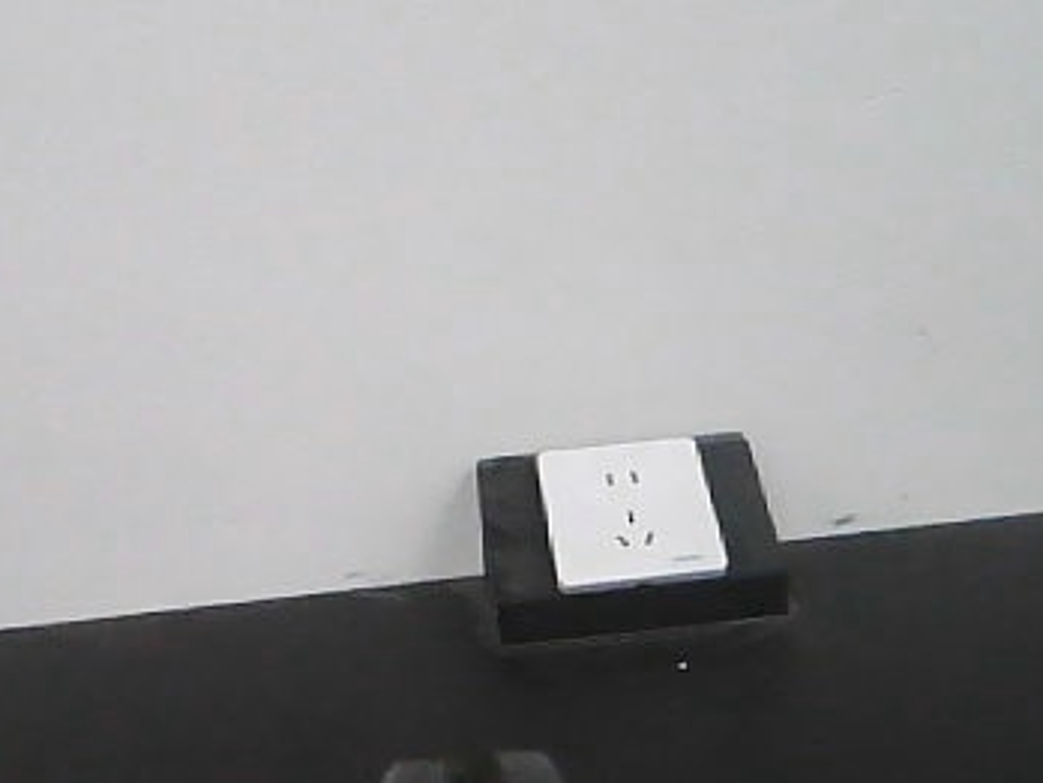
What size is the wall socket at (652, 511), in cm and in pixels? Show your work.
Real span ≈ 8.8 cm
Edge pixels: (545, 524), (712, 504)
Span in the image = √((712 - 545)² + (524 - 504)²) = 168 px
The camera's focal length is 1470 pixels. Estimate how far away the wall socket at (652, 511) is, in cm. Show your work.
Depth = focal length × real span / span in the image = 1470 × 8.8 / 168 = 77.0 cm
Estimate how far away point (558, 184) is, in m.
0.750
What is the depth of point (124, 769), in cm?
65.6
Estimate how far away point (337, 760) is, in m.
0.648
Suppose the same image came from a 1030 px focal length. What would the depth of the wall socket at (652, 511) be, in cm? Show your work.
Depth = focal length × real span / span in the image = 1030 × 8.8 / 168 = 54.0 cm
